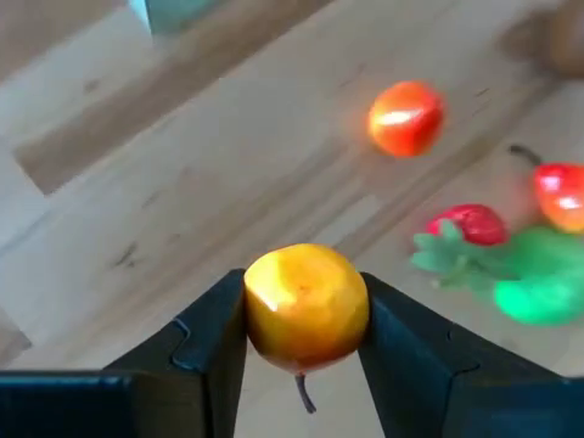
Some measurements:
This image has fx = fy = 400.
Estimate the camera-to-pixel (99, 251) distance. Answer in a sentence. From the viewpoint of this photo, pixel (99, 251) is 15.2 centimetres away.
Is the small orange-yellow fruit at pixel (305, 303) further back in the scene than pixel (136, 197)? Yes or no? no
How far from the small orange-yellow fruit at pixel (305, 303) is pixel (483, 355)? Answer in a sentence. Going straight from pixel (483, 355) to the small orange-yellow fruit at pixel (305, 303) covers 3.4 centimetres.
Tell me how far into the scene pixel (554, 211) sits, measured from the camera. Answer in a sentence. The distance from the camera to pixel (554, 211) is 19.0 centimetres.
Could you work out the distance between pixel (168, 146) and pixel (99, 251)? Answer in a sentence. In the real scene, pixel (168, 146) and pixel (99, 251) are separated by 5.0 centimetres, point to point.
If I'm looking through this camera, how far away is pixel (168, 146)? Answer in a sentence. In this image, the depth of pixel (168, 146) is roughly 15.7 centimetres.
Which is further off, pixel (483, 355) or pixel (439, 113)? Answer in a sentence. Seen from the camera, of pixel (483, 355) and pixel (439, 113) the further one is pixel (439, 113).
